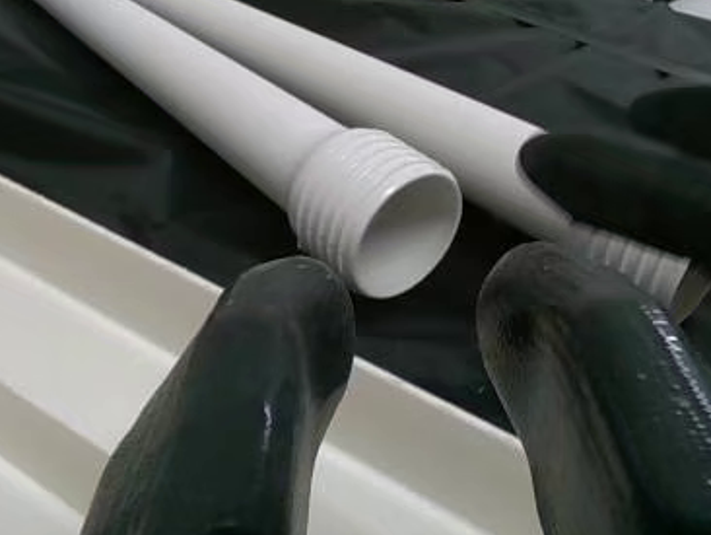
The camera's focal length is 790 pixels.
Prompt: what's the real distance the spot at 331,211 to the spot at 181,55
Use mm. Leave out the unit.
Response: 133

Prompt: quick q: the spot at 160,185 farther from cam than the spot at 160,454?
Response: yes

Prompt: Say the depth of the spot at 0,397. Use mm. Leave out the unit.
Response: 193

